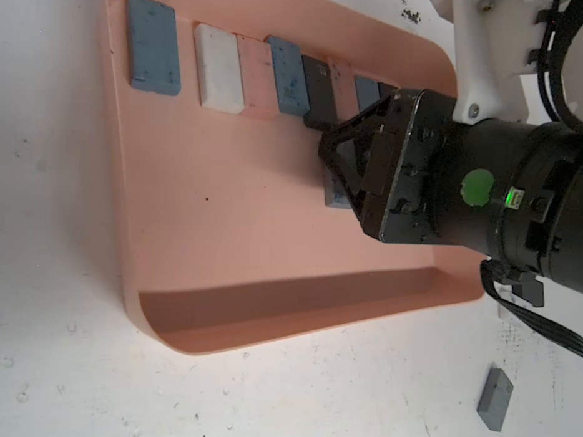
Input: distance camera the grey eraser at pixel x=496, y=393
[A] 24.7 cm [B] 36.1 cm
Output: B
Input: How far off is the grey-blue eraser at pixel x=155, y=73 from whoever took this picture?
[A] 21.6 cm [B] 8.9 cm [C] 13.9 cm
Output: A
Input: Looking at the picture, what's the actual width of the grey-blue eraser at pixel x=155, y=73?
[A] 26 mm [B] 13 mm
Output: A
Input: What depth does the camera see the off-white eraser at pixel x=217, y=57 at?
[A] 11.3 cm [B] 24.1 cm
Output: B
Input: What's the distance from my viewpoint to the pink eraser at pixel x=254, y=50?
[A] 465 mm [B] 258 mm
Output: B
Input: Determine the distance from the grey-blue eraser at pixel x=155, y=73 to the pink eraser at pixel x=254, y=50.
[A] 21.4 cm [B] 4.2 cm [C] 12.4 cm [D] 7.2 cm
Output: D
